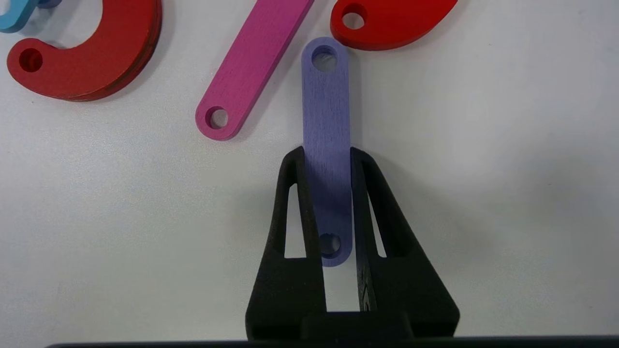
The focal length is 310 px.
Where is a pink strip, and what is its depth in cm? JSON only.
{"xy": [254, 63], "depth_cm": 11.9}
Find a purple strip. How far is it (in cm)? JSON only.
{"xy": [325, 121], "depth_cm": 11.8}
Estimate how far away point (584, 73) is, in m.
0.112
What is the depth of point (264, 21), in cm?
11.9
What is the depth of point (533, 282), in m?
0.115
